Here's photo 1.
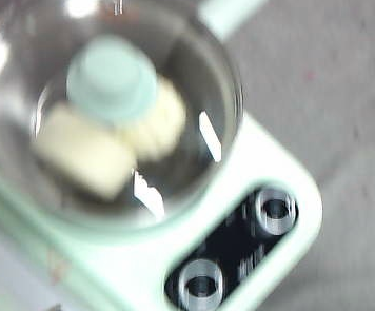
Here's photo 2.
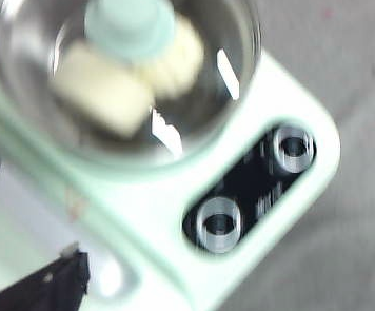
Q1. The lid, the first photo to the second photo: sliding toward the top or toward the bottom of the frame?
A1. toward the top

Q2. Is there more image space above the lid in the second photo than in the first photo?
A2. no

